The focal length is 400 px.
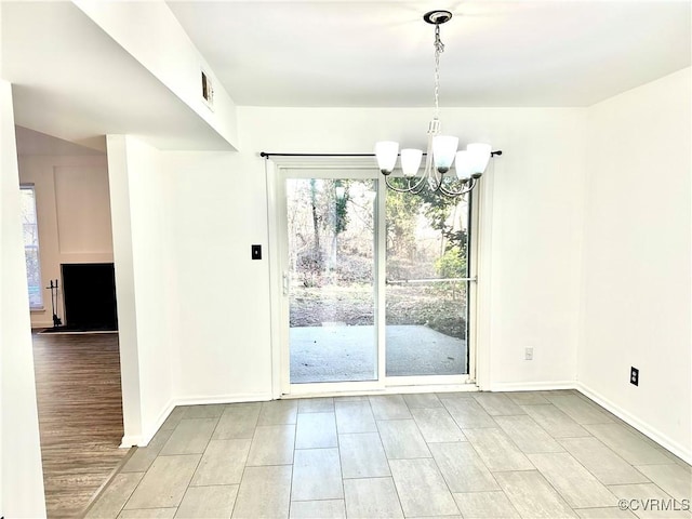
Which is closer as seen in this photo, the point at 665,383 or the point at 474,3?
the point at 474,3

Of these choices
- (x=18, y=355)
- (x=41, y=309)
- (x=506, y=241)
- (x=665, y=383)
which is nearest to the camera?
(x=18, y=355)

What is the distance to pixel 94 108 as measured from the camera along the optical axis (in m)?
1.92

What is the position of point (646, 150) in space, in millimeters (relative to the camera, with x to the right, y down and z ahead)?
(2030, -735, 2709)

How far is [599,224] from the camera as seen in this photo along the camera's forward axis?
316 cm

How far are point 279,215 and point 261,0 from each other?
181cm

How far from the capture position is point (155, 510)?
81.1 inches

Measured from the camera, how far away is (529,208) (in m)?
3.34

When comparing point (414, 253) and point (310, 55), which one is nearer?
point (310, 55)

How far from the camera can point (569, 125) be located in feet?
10.8

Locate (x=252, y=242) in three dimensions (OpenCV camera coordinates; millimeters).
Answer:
(-749, -134, 3205)

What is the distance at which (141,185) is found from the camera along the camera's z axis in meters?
2.72

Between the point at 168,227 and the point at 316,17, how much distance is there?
2.03 metres

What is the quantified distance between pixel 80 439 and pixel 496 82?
3729mm

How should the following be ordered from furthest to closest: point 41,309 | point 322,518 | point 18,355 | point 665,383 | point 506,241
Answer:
point 41,309, point 506,241, point 665,383, point 322,518, point 18,355

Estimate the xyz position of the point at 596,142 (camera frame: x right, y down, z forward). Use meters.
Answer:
(1.99, -0.93, 3.18)

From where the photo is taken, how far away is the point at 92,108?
75.6 inches

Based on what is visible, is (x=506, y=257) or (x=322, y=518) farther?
(x=506, y=257)

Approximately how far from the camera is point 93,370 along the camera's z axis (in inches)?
164

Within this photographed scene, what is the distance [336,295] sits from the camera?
3430 millimetres

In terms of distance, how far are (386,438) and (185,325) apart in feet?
5.86

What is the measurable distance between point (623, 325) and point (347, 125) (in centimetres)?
256

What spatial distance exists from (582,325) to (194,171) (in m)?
3.44
